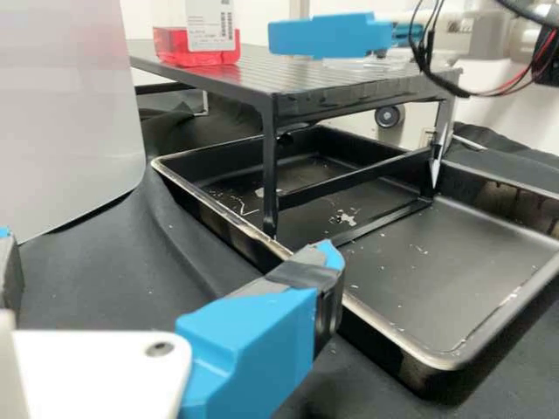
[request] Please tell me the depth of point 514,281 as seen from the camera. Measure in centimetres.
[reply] 34.2
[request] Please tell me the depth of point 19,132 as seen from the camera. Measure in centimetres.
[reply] 34.5
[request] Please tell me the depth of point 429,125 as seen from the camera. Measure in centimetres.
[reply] 58.8
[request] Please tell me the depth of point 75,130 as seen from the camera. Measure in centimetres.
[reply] 38.5
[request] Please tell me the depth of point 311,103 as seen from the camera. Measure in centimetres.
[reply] 28.6
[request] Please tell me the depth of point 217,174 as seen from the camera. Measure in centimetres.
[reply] 52.7
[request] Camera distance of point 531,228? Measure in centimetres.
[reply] 41.1
